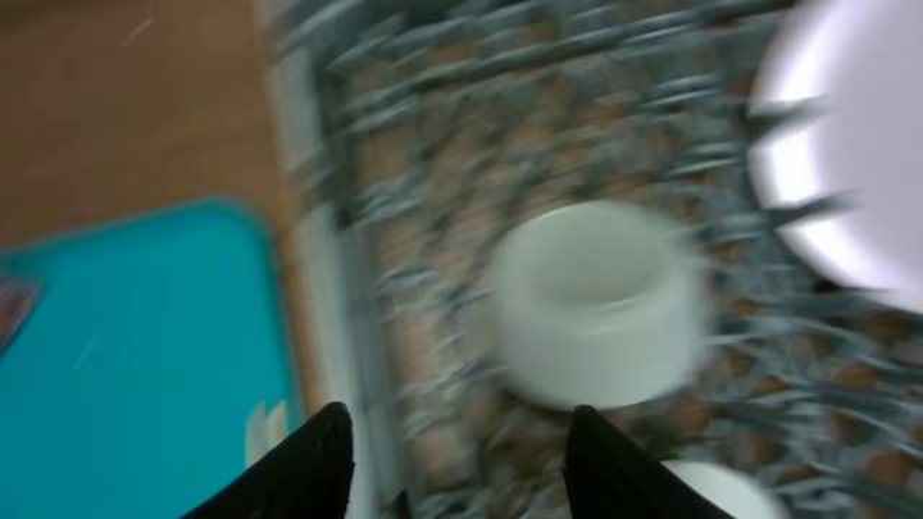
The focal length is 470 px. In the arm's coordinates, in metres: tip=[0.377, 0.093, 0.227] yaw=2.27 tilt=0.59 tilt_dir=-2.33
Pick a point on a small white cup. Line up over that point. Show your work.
Small white cup: pixel (600, 304)
Going straight down, the gripper lands at: (484, 363)
Error right in the image: about 0.054 m
Error up in the image: about 0.032 m
Image right, in the arm's axes = (cos(yaw), sin(yaw)) = (cos(2.27), sin(2.27)) = (-0.644, 0.765)
Image up, in the arm's axes = (-sin(yaw), cos(yaw)) = (-0.765, -0.644)
Move = error right * image right + error up * image up = 0.054 * (-0.644, 0.765) + 0.032 * (-0.765, -0.644) = (-0.059, 0.021) m
Target = tip + move = (0.377, 0.093) + (-0.059, 0.021) = (0.318, 0.114) m
Distance to move = sqrt((-0.059)^2 + 0.021^2) = 0.063 m
Lined up before moving (within 0.02 m)? 0.063 >= 0.02, so no
